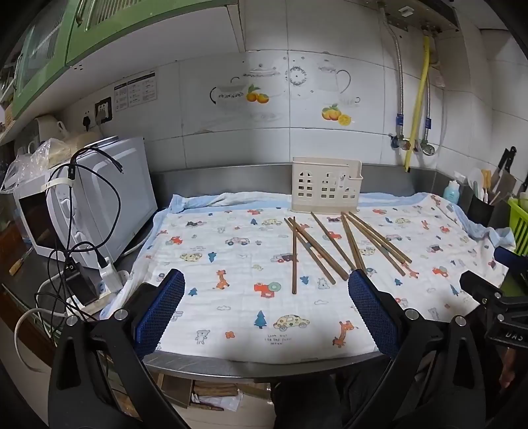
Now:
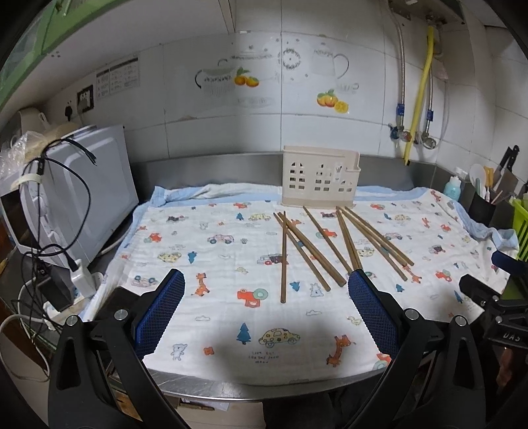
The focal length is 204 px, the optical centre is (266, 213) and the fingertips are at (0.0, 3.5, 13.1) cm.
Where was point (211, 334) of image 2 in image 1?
[232, 320]
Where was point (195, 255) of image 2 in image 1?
[215, 255]
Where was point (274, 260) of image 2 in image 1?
[286, 259]
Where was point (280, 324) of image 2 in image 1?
[291, 311]
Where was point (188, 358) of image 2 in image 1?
[211, 341]
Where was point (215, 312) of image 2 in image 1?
[235, 302]
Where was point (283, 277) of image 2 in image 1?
[294, 272]
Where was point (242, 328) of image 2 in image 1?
[259, 315]
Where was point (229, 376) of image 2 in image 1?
[247, 356]
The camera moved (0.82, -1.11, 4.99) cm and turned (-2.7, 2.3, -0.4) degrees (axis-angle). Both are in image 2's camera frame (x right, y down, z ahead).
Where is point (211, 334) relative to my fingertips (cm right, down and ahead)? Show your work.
Same point in image 1: (232, 320)
Lens distortion: too large to triangulate
Depth by eye: about 22.4 cm
Right of the camera: about -7.1 cm
Down from the camera: about 15.6 cm
Offset = (right, down, depth) - fingertips = (-7.1, 15.6, 22.4) - (0.0, 3.5, 13.1) = (-7.1, 12.1, 9.3) cm
Would closing now pinch that exact spot? no
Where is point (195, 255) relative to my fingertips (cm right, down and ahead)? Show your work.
Same point in image 1: (215, 255)
Lens distortion: too large to triangulate
Depth by eye: about 35.7 cm
Right of the camera: about -13.1 cm
Down from the camera: about 7.7 cm
Offset = (right, down, depth) - fingertips = (-13.1, 7.7, 35.7) - (0.0, 3.5, 13.1) = (-13.1, 4.2, 22.6) cm
Would closing now pinch that exact spot? no
